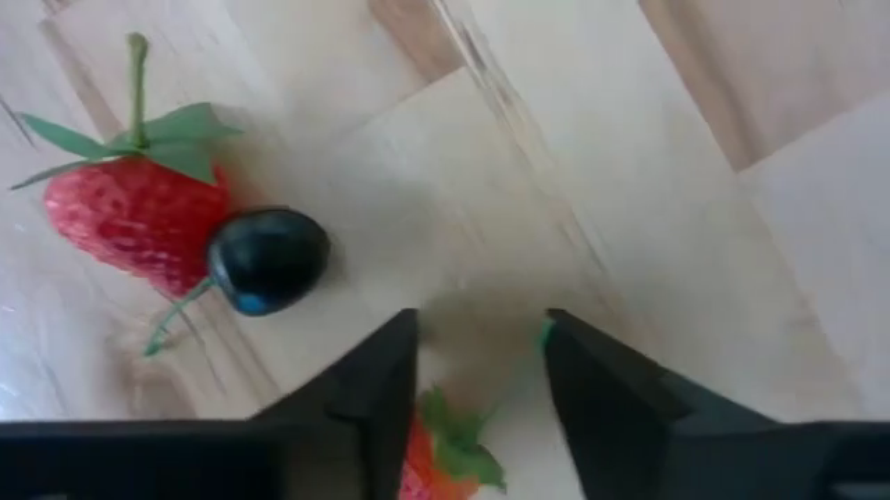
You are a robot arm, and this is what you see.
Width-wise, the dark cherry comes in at 23 millimeters.
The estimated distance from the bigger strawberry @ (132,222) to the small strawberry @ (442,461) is 85 millimeters.
